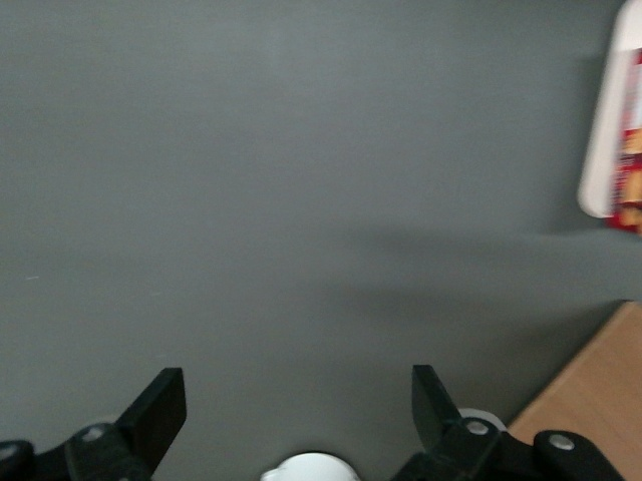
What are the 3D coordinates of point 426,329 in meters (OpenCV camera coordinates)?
(0.156, 0.127, 0.590)

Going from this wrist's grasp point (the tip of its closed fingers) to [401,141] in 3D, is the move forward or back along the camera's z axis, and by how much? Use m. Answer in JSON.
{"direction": "forward", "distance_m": 0.346}

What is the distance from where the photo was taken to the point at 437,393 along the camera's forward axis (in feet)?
0.400

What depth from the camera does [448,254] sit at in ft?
1.809

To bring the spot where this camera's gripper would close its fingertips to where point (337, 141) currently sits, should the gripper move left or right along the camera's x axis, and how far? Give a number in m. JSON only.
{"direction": "right", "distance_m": 0.030}

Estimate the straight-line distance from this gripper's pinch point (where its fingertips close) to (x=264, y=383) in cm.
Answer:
51.8

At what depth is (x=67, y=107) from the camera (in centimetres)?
52.9

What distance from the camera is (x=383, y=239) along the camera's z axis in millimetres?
552

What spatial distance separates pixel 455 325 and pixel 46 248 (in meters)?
0.637

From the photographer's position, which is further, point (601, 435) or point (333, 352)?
point (333, 352)

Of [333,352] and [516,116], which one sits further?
[333,352]

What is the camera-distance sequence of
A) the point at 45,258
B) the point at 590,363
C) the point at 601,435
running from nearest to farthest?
the point at 601,435
the point at 590,363
the point at 45,258

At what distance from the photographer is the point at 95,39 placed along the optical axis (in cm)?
50.0

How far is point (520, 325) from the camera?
576 mm

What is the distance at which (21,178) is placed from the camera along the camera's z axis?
1.853 ft

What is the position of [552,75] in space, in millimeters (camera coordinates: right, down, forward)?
(279, -208, 472)

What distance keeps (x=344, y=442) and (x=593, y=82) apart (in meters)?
0.644

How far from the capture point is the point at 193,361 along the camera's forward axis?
0.640 m

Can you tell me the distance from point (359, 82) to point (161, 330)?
481 millimetres

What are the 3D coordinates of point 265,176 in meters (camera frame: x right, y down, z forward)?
(-0.081, -0.095, 0.537)

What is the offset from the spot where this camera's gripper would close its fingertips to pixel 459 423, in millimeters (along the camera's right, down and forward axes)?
(49, -4, -58)

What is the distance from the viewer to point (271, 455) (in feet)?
2.262

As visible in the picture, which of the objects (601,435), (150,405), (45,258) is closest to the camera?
(150,405)

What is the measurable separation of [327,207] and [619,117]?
1.244 feet

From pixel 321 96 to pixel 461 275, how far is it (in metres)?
0.315

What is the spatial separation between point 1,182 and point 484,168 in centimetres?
68.8
